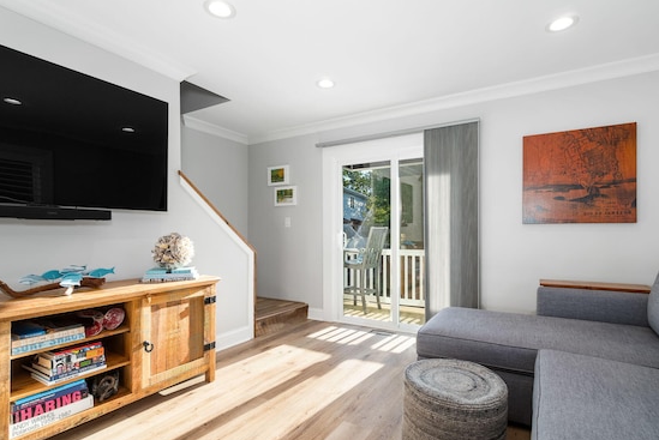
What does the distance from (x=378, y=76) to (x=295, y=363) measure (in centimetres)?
244

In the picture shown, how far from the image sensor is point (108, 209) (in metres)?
2.37

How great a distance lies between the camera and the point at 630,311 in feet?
7.02

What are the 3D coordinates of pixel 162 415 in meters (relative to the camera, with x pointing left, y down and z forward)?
(0.96, 1.13, 2.02)

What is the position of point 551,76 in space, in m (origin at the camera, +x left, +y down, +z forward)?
(-1.83, -1.18, 2.84)

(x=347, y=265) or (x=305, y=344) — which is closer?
(x=305, y=344)

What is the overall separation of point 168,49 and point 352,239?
2519 mm

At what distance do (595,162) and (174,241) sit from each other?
126 inches

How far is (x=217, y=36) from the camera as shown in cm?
237

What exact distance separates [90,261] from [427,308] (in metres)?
2.78

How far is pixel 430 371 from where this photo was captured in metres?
1.65

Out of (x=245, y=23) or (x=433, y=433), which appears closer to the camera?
(x=433, y=433)

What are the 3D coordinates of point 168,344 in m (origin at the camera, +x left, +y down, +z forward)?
(1.01, 0.79, 2.22)

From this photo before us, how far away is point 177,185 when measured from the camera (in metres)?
2.79

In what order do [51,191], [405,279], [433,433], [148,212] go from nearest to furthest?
[433,433] < [51,191] < [148,212] < [405,279]

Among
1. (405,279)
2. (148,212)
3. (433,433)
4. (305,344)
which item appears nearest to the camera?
(433,433)

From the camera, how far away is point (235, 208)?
468cm

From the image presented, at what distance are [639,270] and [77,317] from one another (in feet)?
12.5

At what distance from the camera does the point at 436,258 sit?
3.34 metres

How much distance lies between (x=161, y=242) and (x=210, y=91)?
1.64 m

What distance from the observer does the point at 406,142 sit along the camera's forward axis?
12.0 feet

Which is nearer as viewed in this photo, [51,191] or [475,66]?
[51,191]

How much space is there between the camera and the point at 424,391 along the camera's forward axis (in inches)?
57.3
